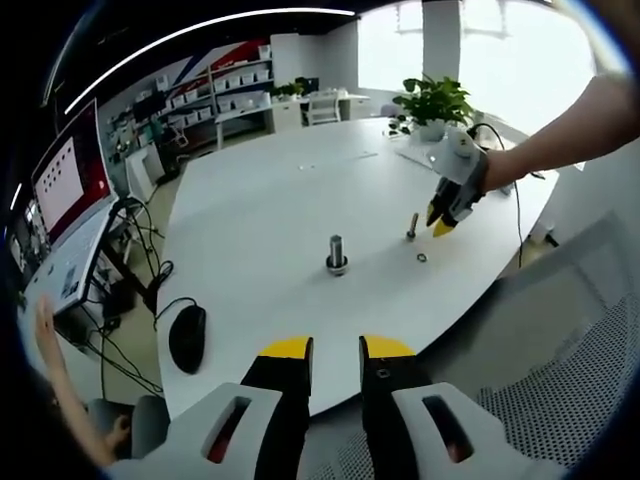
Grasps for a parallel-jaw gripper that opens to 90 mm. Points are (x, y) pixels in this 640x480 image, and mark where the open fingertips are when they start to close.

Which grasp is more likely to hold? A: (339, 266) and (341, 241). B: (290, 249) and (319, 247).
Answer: A

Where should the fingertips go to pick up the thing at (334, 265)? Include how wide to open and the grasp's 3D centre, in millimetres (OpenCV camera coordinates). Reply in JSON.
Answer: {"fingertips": [[324, 255], [348, 254]], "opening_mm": 39, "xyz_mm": [6, 20, 329]}

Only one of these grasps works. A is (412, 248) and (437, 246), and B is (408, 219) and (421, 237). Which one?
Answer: B

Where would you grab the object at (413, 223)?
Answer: [[408, 218], [416, 238]]

